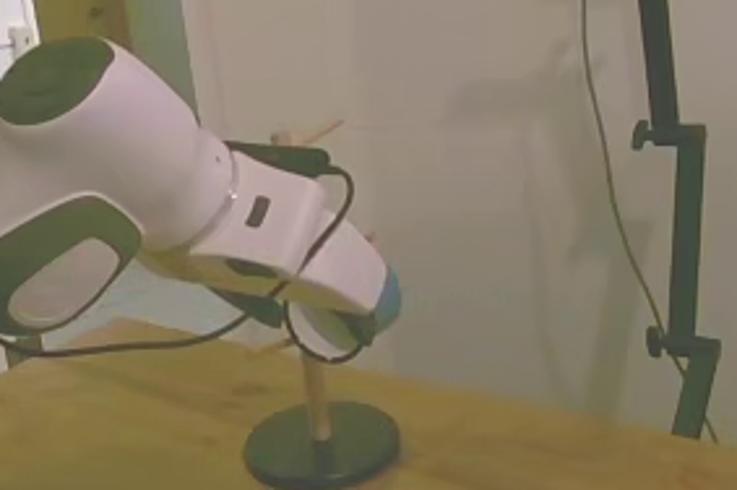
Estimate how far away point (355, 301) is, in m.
0.655
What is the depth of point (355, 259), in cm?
65.0
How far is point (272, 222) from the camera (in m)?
0.626
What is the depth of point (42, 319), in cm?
59.1
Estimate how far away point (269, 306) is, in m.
0.817
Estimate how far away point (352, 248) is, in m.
0.648
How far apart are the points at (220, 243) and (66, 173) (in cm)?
11.5
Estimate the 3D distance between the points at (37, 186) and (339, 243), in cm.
19.3
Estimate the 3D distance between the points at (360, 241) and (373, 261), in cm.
2.0
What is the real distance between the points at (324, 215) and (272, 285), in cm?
8.0
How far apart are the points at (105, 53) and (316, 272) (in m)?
0.187
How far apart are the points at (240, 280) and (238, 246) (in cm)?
9.6
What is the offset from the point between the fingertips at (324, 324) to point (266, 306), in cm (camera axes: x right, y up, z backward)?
-4.5, 1.4, -0.4
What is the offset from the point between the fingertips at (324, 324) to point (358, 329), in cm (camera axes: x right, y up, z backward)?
2.2, 0.4, 6.2
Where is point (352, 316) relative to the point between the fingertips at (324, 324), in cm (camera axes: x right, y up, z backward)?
1.7, 1.5, 7.7
